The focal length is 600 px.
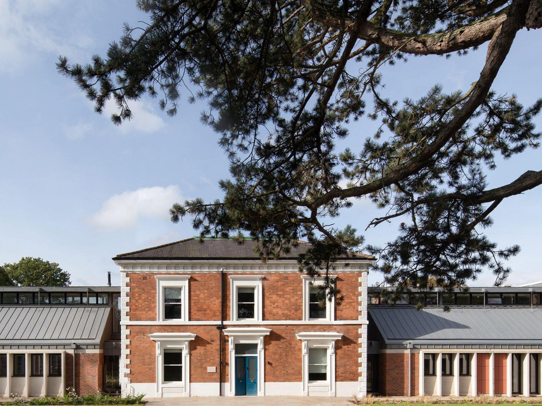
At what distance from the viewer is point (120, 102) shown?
26.0 ft

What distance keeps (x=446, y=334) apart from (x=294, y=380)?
7.59m

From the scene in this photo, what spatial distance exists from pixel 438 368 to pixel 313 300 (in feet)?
21.9

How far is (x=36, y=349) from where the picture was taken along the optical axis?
26333mm

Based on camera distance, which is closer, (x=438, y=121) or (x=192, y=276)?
(x=438, y=121)

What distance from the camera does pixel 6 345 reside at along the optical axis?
26.3m

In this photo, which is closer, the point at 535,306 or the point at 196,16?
the point at 196,16

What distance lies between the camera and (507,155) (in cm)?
1051

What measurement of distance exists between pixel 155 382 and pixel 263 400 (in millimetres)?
4967

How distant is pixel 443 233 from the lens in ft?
33.6

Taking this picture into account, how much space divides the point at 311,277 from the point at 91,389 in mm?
19337

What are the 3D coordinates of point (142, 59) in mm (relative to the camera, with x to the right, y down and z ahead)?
(-1613, -1762, 7744)

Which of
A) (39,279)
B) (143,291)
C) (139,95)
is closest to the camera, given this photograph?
(139,95)

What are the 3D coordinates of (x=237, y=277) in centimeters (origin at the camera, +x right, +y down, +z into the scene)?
(-153, 346, 2696)

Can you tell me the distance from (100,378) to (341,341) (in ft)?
36.2

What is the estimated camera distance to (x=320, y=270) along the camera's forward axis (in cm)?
1168

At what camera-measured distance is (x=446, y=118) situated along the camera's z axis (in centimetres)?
1050

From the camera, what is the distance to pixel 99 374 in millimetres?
26592

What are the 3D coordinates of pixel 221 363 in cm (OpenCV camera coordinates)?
(-221, 726, 2632)

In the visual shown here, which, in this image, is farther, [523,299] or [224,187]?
[523,299]

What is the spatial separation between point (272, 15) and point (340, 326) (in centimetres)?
2071

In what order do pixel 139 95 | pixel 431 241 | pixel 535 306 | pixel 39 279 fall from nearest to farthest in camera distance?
pixel 139 95 → pixel 431 241 → pixel 535 306 → pixel 39 279

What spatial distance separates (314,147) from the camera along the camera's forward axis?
1003cm
